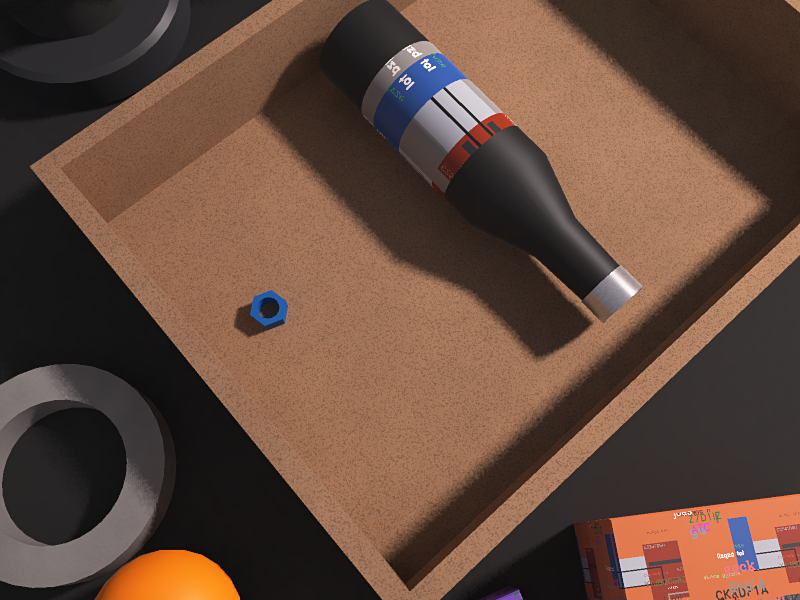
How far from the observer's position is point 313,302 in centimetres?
45.8

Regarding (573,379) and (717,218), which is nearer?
(573,379)

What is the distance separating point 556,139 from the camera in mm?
495

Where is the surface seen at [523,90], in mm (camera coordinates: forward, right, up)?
(506, 82, 139)

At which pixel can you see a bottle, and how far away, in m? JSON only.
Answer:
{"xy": [467, 149], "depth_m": 0.427}

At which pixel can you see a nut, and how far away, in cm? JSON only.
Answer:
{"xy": [263, 301], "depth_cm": 45.2}

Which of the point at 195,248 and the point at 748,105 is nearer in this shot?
the point at 195,248

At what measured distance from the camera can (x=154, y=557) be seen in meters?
0.368

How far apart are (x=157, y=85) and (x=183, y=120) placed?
0.030m

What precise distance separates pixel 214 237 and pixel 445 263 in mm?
142

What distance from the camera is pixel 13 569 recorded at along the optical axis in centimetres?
38.9

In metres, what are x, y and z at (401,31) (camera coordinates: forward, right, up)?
(0.450, 0.001, 0.158)

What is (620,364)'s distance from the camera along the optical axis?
45.0cm

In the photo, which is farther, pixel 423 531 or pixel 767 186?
pixel 767 186

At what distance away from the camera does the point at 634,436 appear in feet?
1.446

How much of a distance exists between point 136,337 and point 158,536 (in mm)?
115

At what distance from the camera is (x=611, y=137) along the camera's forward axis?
49.7 centimetres

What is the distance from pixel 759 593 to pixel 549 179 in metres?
0.231

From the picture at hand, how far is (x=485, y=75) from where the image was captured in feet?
1.670
